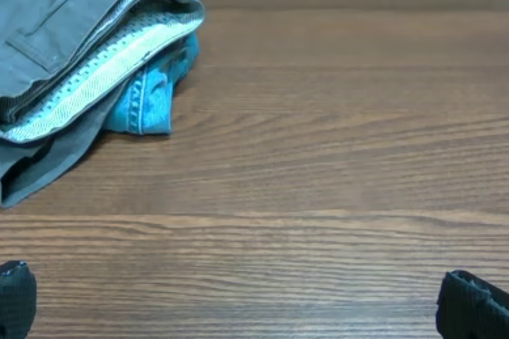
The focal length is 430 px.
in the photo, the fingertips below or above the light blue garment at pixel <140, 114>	below
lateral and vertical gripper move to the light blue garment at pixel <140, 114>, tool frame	0.085 m to the left, 0.071 m down
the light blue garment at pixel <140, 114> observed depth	0.363 m
